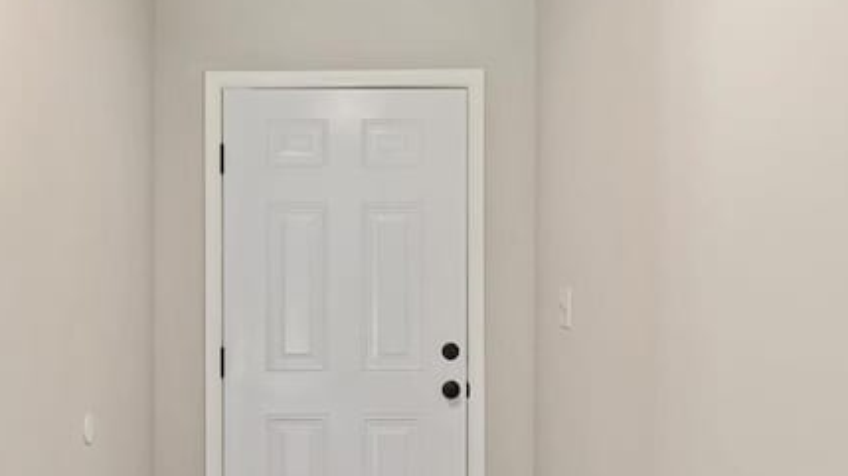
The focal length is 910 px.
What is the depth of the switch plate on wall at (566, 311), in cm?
289.1
